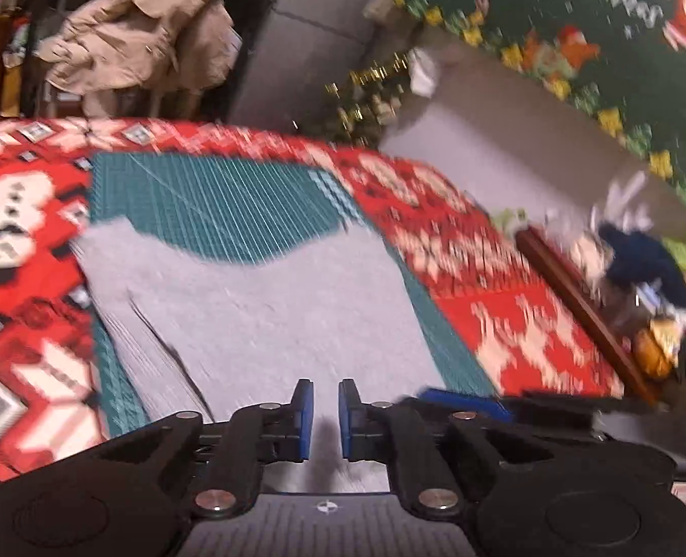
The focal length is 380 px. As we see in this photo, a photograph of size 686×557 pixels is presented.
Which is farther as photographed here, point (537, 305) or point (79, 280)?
point (537, 305)

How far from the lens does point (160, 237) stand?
0.879 feet

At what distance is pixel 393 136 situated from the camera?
5.387ft

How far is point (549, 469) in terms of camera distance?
0.06 m

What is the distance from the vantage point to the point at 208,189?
343mm

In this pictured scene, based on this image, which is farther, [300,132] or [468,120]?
[300,132]

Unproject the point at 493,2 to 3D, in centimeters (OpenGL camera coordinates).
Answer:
(50.5, 92.3, -93.7)

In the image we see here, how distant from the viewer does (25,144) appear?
0.27m

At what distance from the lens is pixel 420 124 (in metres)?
1.50

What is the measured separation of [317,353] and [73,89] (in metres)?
0.98

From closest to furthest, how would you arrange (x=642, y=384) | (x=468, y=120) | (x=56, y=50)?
1. (x=642, y=384)
2. (x=56, y=50)
3. (x=468, y=120)

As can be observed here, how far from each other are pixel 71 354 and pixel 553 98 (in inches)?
51.93

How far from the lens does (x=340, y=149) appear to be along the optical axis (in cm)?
57.4

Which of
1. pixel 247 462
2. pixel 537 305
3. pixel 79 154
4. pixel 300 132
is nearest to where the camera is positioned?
pixel 247 462

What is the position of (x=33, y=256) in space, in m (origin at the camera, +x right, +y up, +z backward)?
(-0.213, 0.019, -0.197)

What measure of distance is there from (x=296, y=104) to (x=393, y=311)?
1680 mm

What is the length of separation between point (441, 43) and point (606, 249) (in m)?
0.99

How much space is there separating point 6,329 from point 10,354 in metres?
0.02

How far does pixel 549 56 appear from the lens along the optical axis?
0.86 meters

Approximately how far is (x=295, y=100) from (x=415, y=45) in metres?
0.64

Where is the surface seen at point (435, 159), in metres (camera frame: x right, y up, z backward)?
(0.377, 0.486, -1.461)

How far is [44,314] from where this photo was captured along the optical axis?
176mm

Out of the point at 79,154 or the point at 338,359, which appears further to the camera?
the point at 79,154
